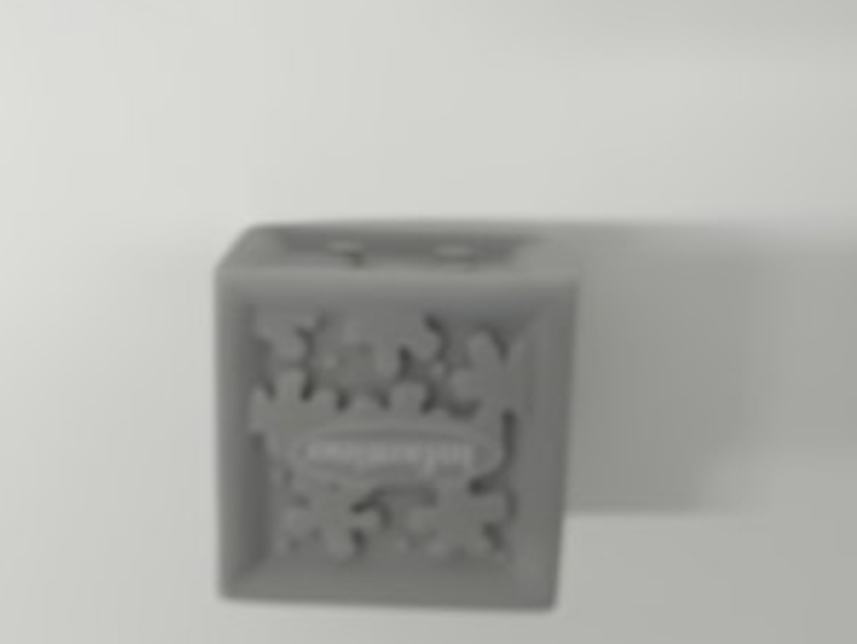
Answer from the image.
Q1. Measure the width of the grey cube at [393, 356] from the image.
1: 3.8 centimetres
2: 7.5 centimetres
3: 2.7 centimetres
4: 5.4 centimetres
A1. 4

Q2. Depth estimate for the grey cube at [393, 356], please.
1: 5.8 centimetres
2: 11.4 centimetres
3: 22.1 centimetres
A2. 3

